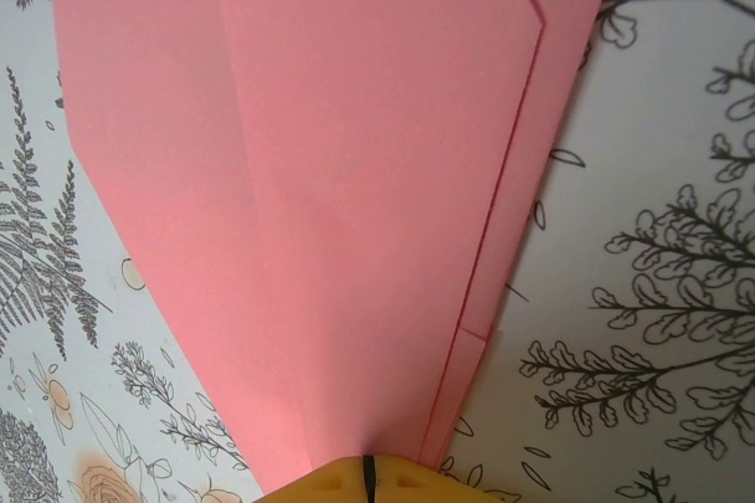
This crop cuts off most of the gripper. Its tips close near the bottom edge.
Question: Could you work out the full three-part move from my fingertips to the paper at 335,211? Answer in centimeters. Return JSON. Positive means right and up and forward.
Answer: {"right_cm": -0.6, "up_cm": 5.1, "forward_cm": 0.8}

